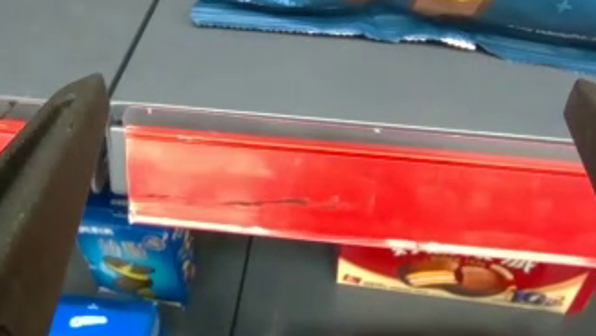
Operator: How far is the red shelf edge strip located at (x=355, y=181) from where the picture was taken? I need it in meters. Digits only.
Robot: 0.236
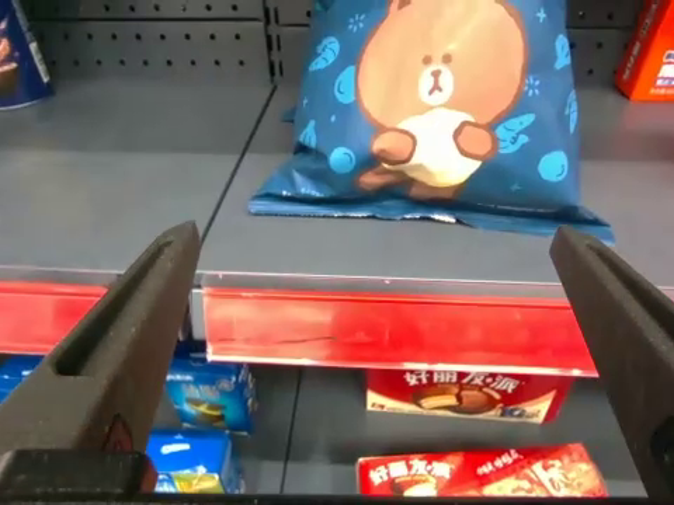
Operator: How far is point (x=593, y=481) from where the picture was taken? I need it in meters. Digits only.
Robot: 0.466
